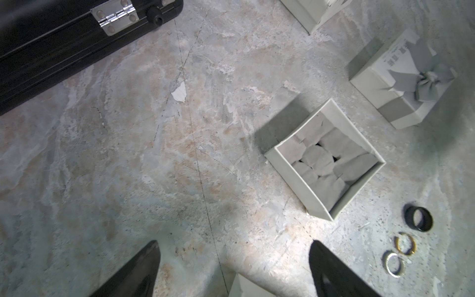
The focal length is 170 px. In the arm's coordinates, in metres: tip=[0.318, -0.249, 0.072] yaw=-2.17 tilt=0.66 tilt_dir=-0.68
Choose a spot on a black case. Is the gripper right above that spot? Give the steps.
Black case: pixel (53, 37)
Spot straight below the gripper: (230, 222)
Error right in the image ≈ -0.143 m
Error up in the image ≈ 0.140 m
Image right, in the arm's axes = (cos(yaw), sin(yaw)) = (cos(-2.17), sin(-2.17)) = (-0.564, -0.826)
Image up, in the arm's axes = (-sin(yaw), cos(yaw)) = (0.826, -0.564)
Move = error right * image right + error up * image up = -0.143 * (-0.564, -0.826) + 0.140 * (0.826, -0.564) = (0.196, 0.039) m
Goal = tip + move = (0.318, -0.249) + (0.196, 0.039) = (0.514, -0.210) m
Length of the move = sqrt(0.196^2 + 0.039^2) = 0.200 m
Lined up (within 0.02 m)? 0.200 >= 0.02, so no
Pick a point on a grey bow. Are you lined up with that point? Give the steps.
Grey bow: pixel (429, 64)
Spot straight below the gripper: (230, 222)
Error right in the image ≈ 0.209 m
Error up in the image ≈ 0.149 m
Image right, in the arm's axes = (cos(yaw), sin(yaw)) = (cos(-2.17), sin(-2.17)) = (-0.564, -0.826)
Image up, in the arm's axes = (-sin(yaw), cos(yaw)) = (0.826, -0.564)
Move = error right * image right + error up * image up = 0.209 * (-0.564, -0.826) + 0.149 * (0.826, -0.564) = (0.005, -0.257) m
Goal = tip + move = (0.318, -0.249) + (0.005, -0.257) = (0.323, -0.506) m
Length of the move = sqrt(0.005^2 + (-0.257)^2) = 0.257 m
Lined up (within 0.02 m)? 0.257 >= 0.02, so no
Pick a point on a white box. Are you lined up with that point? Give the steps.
White box: pixel (329, 108)
Spot straight below the gripper: (230, 222)
Error right in the image ≈ 0.092 m
Error up in the image ≈ 0.098 m
Image right, in the arm's axes = (cos(yaw), sin(yaw)) = (cos(-2.17), sin(-2.17)) = (-0.564, -0.826)
Image up, in the arm's axes = (-sin(yaw), cos(yaw)) = (0.826, -0.564)
Move = error right * image right + error up * image up = 0.092 * (-0.564, -0.826) + 0.098 * (0.826, -0.564) = (0.029, -0.131) m
Goal = tip + move = (0.318, -0.249) + (0.029, -0.131) = (0.347, -0.380) m
Length of the move = sqrt(0.029^2 + (-0.131)^2) = 0.134 m
Lined up (within 0.02 m)? 0.134 >= 0.02, so no
